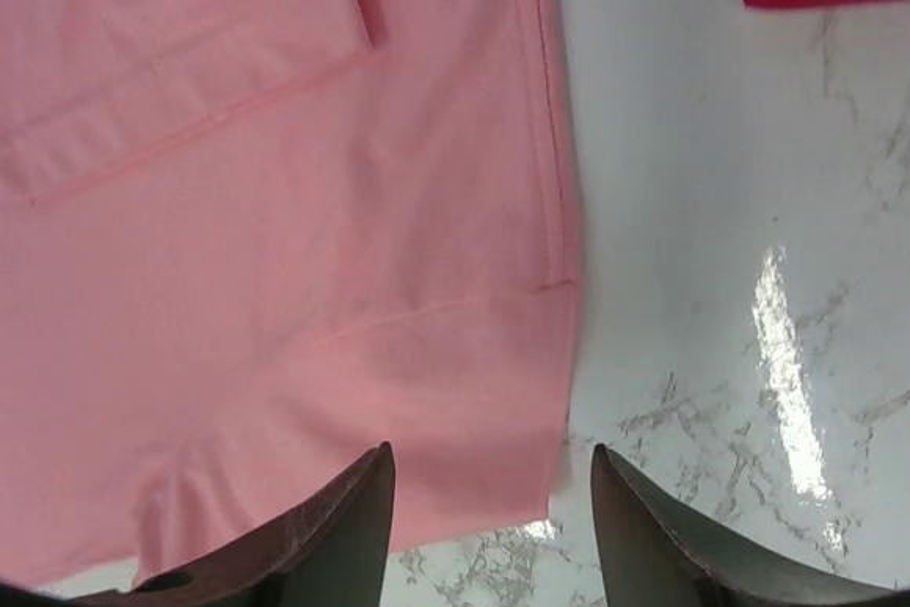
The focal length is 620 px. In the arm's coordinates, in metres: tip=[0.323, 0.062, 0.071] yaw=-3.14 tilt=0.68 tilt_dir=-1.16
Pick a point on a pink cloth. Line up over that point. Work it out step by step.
Pink cloth: pixel (291, 251)
Where the gripper would land: (546, 399)
Error right in the picture: about -0.091 m
Error up in the picture: about 0.047 m
Picture right, in the arm's axes = (cos(yaw), sin(yaw)) = (cos(-3.14), sin(-3.14)) = (-1.000, -0.002)
Picture up, in the arm's axes = (-sin(yaw), cos(yaw)) = (0.002, -1.000)
Move = error right * picture right + error up * picture up = -0.091 * (-1.000, -0.002) + 0.047 * (0.002, -1.000) = (0.091, -0.047) m
Goal = tip + move = (0.323, 0.062) + (0.091, -0.047) = (0.414, 0.015) m
Length of the move = sqrt(0.091^2 + (-0.047)^2) = 0.102 m
Lined up already (within 0.02 m)? 0.102 >= 0.02, so no
